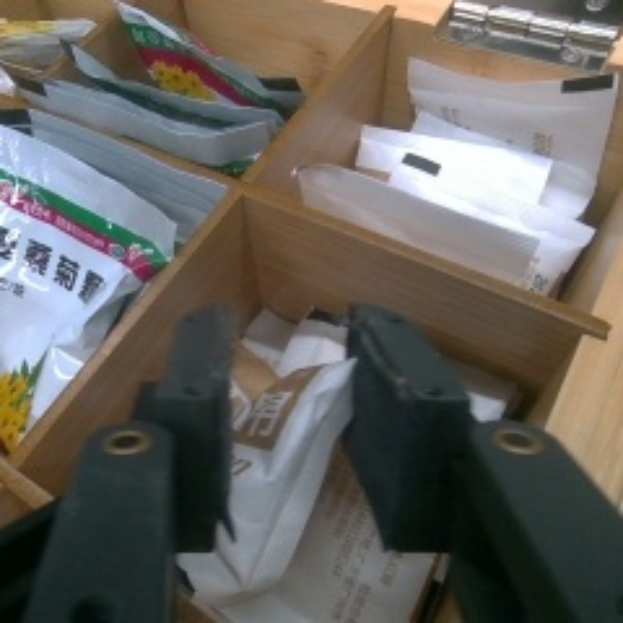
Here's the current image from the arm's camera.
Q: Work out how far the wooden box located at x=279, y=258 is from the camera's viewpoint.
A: Estimated at 127 mm.
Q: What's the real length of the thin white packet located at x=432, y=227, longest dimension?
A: About 47 mm.
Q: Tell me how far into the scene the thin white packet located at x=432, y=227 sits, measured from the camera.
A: The camera is 105 mm from the thin white packet located at x=432, y=227.
